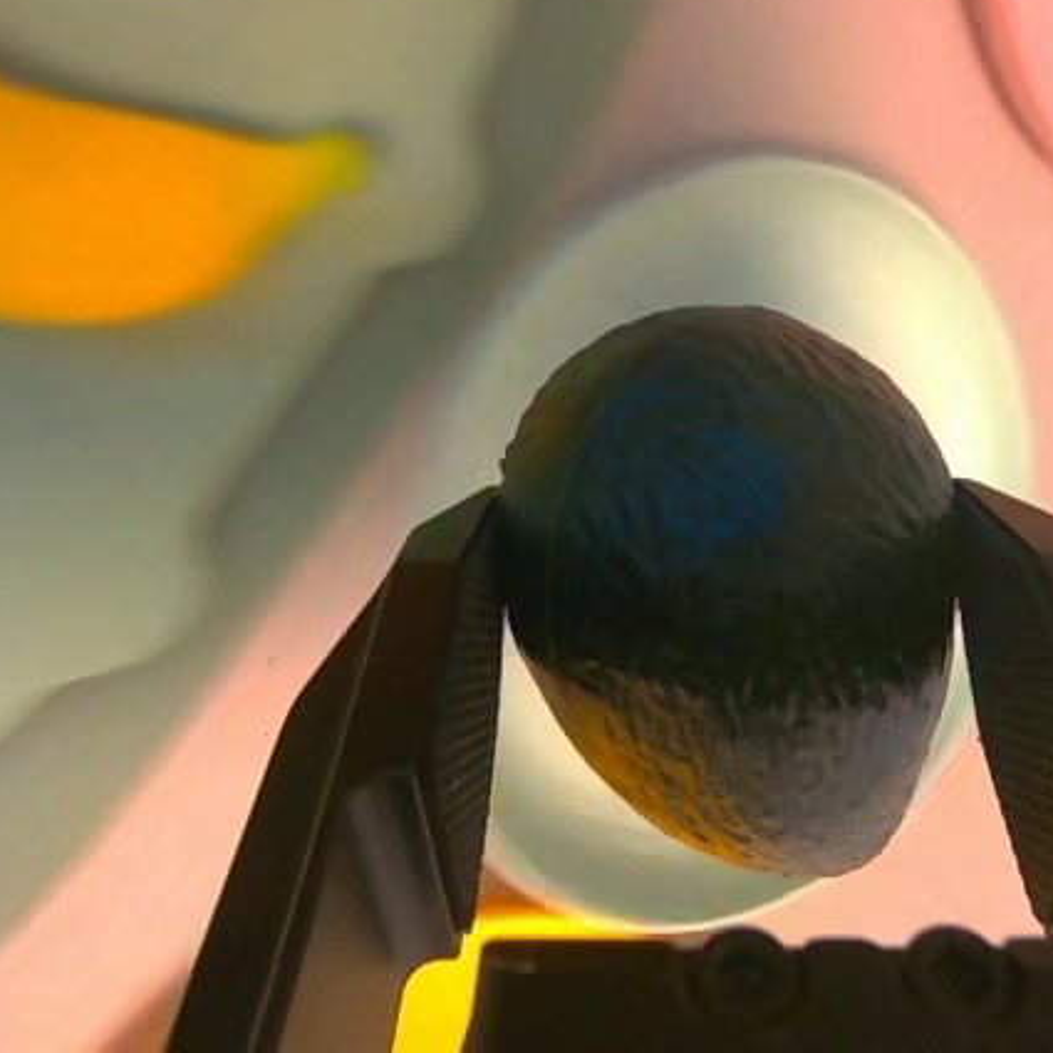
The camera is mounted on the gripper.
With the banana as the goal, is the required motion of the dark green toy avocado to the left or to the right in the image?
left
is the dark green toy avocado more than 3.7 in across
no
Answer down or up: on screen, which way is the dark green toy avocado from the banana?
down
